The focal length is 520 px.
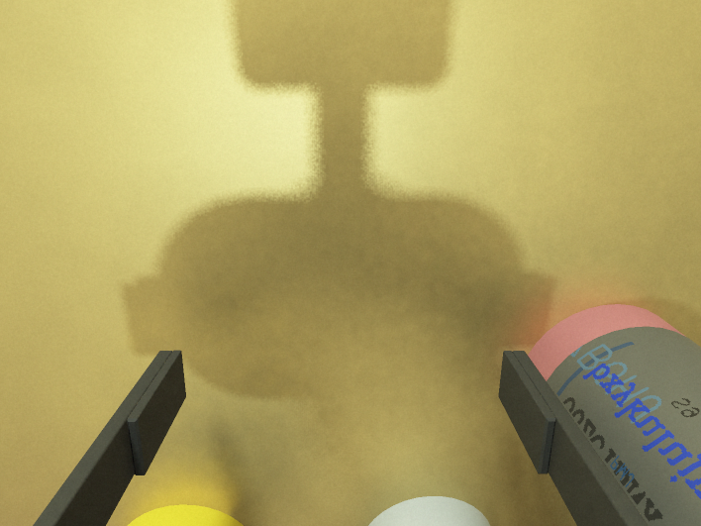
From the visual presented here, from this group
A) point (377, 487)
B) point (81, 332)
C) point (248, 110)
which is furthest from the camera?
point (377, 487)

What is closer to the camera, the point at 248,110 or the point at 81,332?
the point at 248,110

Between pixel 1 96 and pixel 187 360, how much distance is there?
0.286ft

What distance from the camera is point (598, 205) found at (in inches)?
5.92

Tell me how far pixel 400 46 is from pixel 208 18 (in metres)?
0.048

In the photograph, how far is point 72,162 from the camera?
13.8 centimetres

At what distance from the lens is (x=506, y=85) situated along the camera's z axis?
137mm

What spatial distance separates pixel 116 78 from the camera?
0.429 feet

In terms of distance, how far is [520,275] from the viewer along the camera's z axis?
157 millimetres

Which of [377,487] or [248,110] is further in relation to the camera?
[377,487]

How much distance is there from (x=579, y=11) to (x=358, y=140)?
0.065 metres

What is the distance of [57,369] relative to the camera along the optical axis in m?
0.160

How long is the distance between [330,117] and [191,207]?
1.81 inches

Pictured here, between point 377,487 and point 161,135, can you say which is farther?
point 377,487

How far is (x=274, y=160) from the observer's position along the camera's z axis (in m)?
0.141

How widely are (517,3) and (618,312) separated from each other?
9.4 centimetres

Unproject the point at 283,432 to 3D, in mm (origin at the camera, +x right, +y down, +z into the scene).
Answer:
(-22, 57, 173)

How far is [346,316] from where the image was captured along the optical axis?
0.159m

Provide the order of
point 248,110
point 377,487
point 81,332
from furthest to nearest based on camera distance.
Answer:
point 377,487
point 81,332
point 248,110

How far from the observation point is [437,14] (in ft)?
0.425

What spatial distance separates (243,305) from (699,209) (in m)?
0.139

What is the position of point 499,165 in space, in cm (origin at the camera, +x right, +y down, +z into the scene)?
(4.2, -2.7, 14.5)

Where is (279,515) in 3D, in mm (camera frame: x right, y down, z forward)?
(-26, 91, 186)
